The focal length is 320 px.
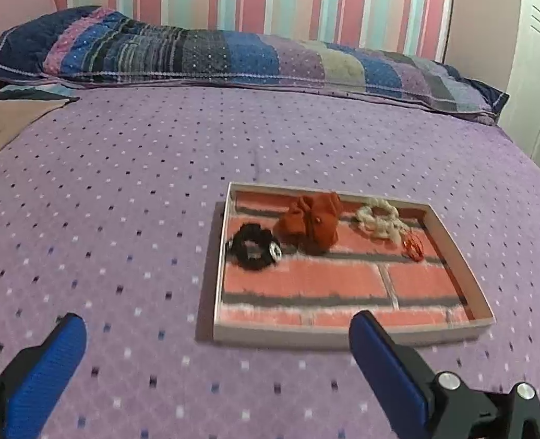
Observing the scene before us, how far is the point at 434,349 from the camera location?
0.308 metres

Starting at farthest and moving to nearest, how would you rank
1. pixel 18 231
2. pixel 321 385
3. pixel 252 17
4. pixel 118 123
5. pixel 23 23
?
pixel 252 17, pixel 23 23, pixel 118 123, pixel 18 231, pixel 321 385

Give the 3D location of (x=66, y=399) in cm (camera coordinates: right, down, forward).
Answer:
(-16.5, 15.6, 20.1)

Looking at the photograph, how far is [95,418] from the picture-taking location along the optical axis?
7.72 inches

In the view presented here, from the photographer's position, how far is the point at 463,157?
812 millimetres

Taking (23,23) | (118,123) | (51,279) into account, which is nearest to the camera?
(51,279)

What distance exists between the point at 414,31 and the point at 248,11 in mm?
976

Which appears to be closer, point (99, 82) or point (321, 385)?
point (321, 385)

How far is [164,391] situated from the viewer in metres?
0.234

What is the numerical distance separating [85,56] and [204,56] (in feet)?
1.440

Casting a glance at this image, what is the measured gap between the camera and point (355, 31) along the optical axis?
1.521 metres

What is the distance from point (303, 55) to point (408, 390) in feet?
3.800

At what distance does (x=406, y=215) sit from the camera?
19.88 inches

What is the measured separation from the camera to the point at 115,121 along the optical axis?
67.5 cm

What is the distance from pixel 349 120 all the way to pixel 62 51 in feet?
3.414

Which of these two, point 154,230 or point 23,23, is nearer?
point 154,230

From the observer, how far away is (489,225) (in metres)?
0.546

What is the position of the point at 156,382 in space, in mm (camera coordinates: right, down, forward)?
(-93, 142, 239)

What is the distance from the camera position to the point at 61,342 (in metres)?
0.081

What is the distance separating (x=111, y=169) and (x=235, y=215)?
244mm

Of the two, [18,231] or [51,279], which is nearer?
[51,279]

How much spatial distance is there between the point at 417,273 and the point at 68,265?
17.69 inches

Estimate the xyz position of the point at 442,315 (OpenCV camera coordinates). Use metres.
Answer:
(0.221, 0.117, 0.350)
